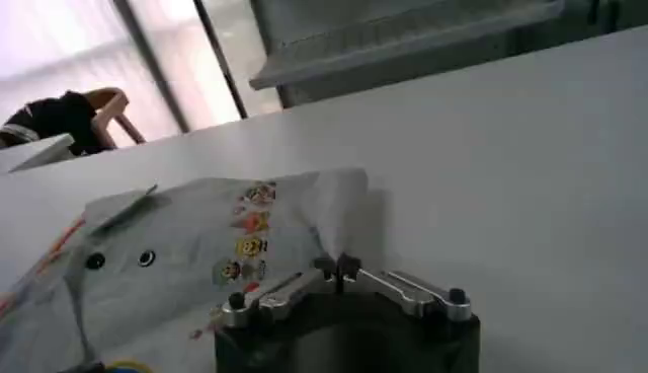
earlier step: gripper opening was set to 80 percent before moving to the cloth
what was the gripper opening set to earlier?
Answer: the gripper opening was set to 80 percent.
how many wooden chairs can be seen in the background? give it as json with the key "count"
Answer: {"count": 1}
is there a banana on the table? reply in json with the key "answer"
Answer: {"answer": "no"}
Can you tell how far the point at pixel column 204, row 264 is from the camera? A rough figure will do.
Answer: Around 26 cm.
Give me the depth of the surface at column 417, row 195. A rough figure will do.
Answer: Around 28 cm.
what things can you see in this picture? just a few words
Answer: grey cloth with cartoon prints, white table, gripper, chair, window
